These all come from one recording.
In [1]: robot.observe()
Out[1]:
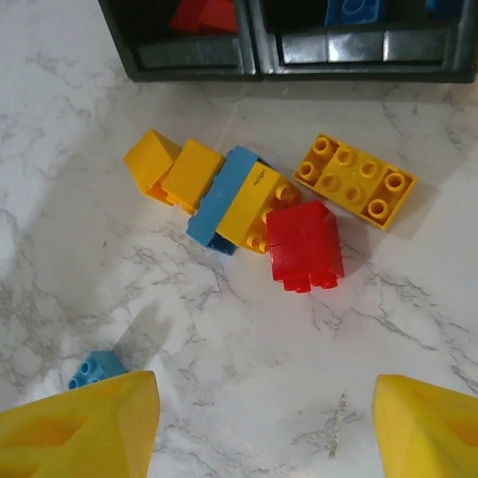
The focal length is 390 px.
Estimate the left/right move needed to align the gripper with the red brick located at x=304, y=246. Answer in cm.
right 1.9
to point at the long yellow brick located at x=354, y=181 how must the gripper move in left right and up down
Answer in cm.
right 4.7 and up 1.3
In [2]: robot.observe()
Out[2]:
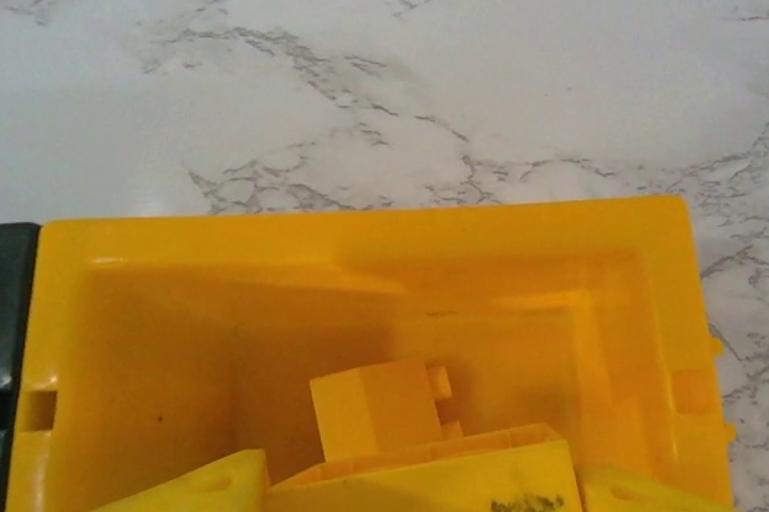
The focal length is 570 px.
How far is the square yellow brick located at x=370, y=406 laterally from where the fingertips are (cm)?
left 1.4
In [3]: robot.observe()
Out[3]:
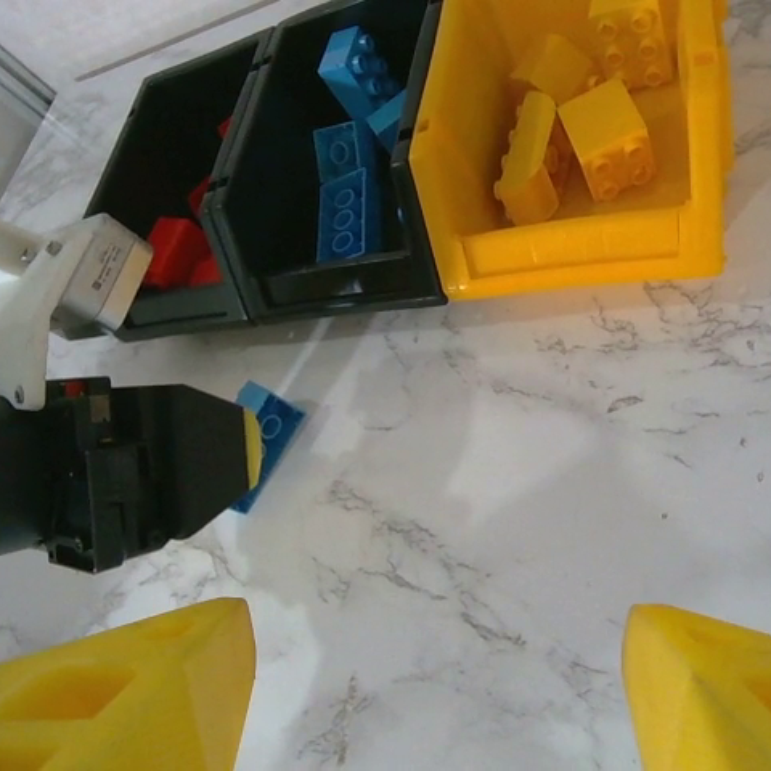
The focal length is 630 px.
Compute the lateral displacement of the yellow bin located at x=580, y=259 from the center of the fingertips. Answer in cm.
right 5.8
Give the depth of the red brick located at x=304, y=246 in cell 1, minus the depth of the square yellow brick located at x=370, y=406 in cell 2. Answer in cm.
6.5
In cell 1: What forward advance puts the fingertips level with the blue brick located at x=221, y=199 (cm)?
15.6
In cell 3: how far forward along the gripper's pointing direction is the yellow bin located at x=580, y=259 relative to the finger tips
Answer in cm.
19.4
